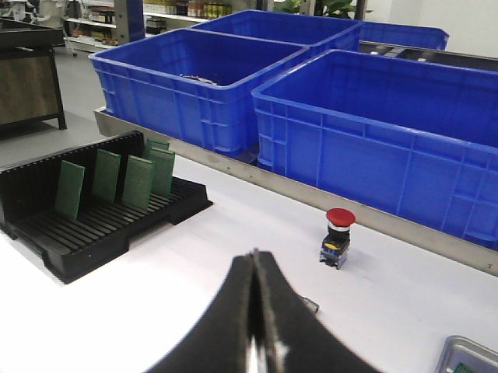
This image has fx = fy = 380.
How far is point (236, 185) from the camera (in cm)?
73.9
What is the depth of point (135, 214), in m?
0.565
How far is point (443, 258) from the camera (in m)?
0.562
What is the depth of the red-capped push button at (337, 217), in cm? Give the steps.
True size ≈ 3.7 cm
Edge pixels: (327, 217), (355, 217)
Size in pixels = 355 - 327 = 28 px
Depth = focal length × true size / size in pixels = 380 × 3.7 / 28 = 50.2 cm
